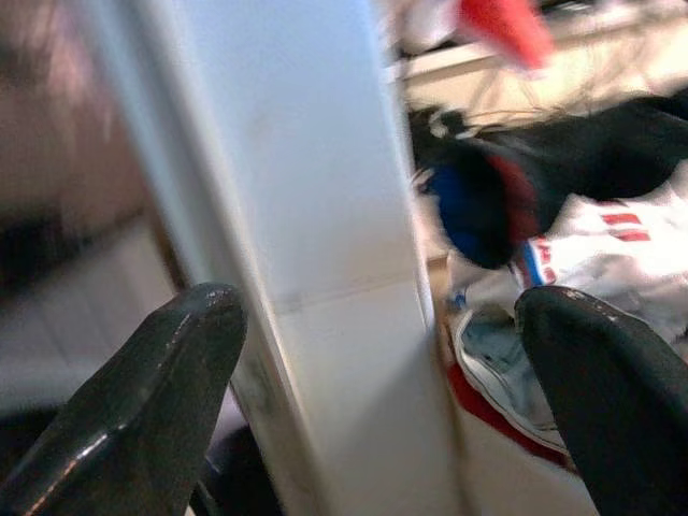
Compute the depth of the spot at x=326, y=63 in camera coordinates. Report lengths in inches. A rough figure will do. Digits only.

12

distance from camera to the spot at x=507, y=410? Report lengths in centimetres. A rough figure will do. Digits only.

31

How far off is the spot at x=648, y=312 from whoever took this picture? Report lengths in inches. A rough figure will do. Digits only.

12

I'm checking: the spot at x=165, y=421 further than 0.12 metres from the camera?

Nope

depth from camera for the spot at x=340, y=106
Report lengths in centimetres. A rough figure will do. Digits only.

31

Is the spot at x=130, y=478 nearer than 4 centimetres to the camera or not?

Nope

